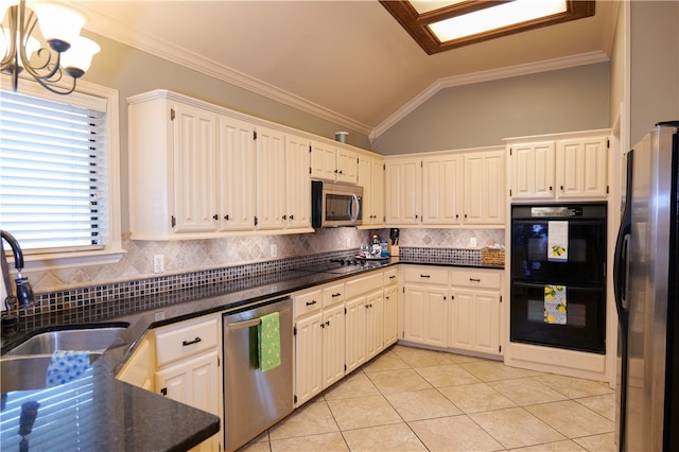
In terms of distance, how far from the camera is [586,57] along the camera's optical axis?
409 cm

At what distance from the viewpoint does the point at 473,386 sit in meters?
3.52

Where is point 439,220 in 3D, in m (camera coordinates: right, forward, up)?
(1.17, 4.61, 0.07)

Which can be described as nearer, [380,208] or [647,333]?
[647,333]

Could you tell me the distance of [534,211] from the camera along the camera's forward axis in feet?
12.7

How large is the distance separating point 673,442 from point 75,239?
3.08m

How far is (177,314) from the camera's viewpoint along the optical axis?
2.13m

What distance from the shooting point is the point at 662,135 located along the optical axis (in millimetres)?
1605

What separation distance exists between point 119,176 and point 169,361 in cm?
121

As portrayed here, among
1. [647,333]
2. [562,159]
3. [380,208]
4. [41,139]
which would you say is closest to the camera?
[647,333]

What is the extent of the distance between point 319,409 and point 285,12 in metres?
3.02

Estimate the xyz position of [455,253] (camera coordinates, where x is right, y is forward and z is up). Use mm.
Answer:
(1417, 4797, -330)

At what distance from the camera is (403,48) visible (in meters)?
3.85

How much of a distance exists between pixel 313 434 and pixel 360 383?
35.6 inches

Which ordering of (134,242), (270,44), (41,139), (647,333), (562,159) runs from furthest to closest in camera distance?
1. (562,159)
2. (270,44)
3. (134,242)
4. (41,139)
5. (647,333)

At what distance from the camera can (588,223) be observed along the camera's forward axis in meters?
3.65

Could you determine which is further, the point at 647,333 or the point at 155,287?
the point at 155,287

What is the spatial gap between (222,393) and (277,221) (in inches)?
53.8

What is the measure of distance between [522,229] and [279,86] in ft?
8.92

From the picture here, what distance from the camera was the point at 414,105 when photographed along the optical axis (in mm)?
5016

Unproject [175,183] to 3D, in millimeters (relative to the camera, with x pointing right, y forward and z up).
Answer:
(-1022, 2453, 268)

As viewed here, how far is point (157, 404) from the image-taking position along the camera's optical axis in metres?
1.02
